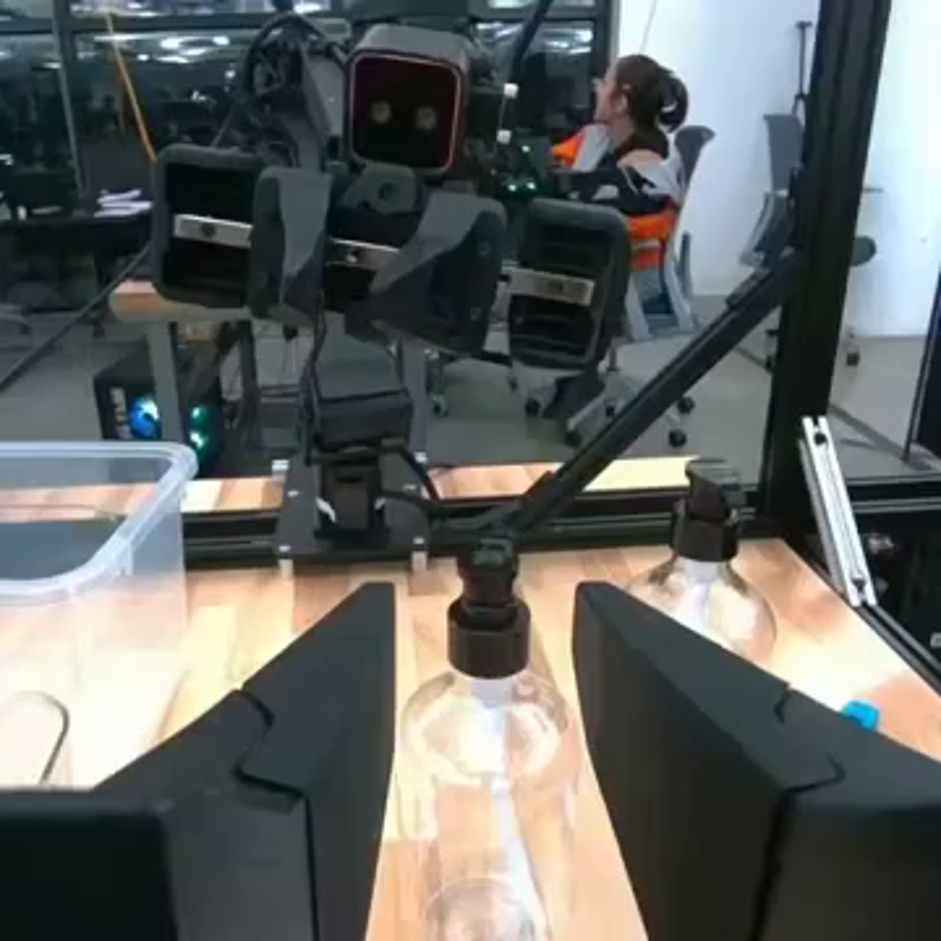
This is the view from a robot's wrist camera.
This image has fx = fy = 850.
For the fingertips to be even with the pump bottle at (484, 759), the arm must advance 15.8 centimeters.
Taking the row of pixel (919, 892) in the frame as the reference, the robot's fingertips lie above it.
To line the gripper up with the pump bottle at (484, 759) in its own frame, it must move 14.5 centimeters down.
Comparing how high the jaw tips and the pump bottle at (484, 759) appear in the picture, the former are higher.
